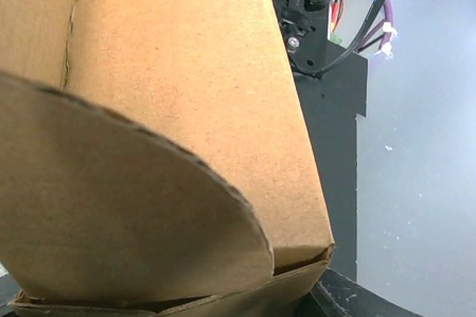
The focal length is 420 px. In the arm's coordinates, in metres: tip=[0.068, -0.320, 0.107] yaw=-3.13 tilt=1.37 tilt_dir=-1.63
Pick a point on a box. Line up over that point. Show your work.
Box: pixel (77, 36)
Where the gripper would land: (188, 239)
Offset right in the image ≈ -0.047 m
Offset up in the image ≈ 0.032 m
Image right, in the arm's axes = (cos(yaw), sin(yaw)) = (cos(-3.13), sin(-3.13)) = (-1.000, -0.012)
Image up, in the arm's axes = (-sin(yaw), cos(yaw)) = (0.012, -1.000)
Move = offset right · image right + offset up · image up = -0.047 · (-1.000, -0.012) + 0.032 · (0.012, -1.000) = (0.047, -0.031) m
Goal = tip + move = (0.068, -0.320) + (0.047, -0.031) = (0.115, -0.351) m
Length of the move = √(0.047² + (-0.031)²) = 0.056 m
Lined up before the move (within 0.02 m)? 0.056 ≥ 0.02, so no
